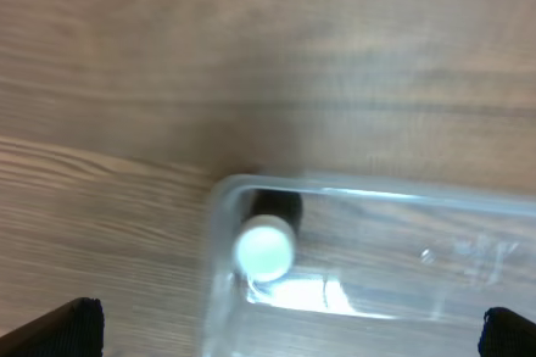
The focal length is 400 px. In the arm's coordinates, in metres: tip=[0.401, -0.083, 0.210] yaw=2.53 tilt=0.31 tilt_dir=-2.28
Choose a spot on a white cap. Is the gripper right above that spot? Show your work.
White cap: pixel (266, 239)
Spot straight below the gripper: (281, 218)
Gap right in the picture ≈ -0.007 m
Gap up in the picture ≈ -0.009 m
Picture right, in the arm's axes = (cos(yaw), sin(yaw)) = (cos(2.53), sin(2.53)) = (-0.819, 0.574)
Picture up, in the arm's axes = (-sin(yaw), cos(yaw)) = (-0.574, -0.819)
Move = gap right · picture right + gap up · picture up = -0.007 · (-0.819, 0.574) + (-0.009) · (-0.574, -0.819) = (0.011, 0.003) m
New position = tip + move = (0.401, -0.083) + (0.011, 0.003) = (0.412, -0.080) m
Distance to move = √(0.011² + 0.003²) = 0.011 m
Lined up (within 0.02 m)? 0.011 < 0.02, so yes
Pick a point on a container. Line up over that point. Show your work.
Container: pixel (423, 254)
Spot straight below the gripper: (281, 218)
Gap right in the picture ≈ 0.115 m
Gap up in the picture ≈ -0.055 m
Picture right, in the arm's axes = (cos(yaw), sin(yaw)) = (cos(2.53), sin(2.53)) = (-0.819, 0.574)
Picture up, in the arm's axes = (-sin(yaw), cos(yaw)) = (-0.574, -0.819)
Move = gap right · picture right + gap up · picture up = 0.115 · (-0.819, 0.574) + (-0.055) · (-0.574, -0.819) = (-0.063, 0.111) m
New position = tip + move = (0.401, -0.083) + (-0.063, 0.111) = (0.338, 0.028) m
Distance to move = √((-0.063)² + 0.111²) = 0.128 m
Lined up to begin with (within 0.02 m)? 0.128 ≥ 0.02, so no
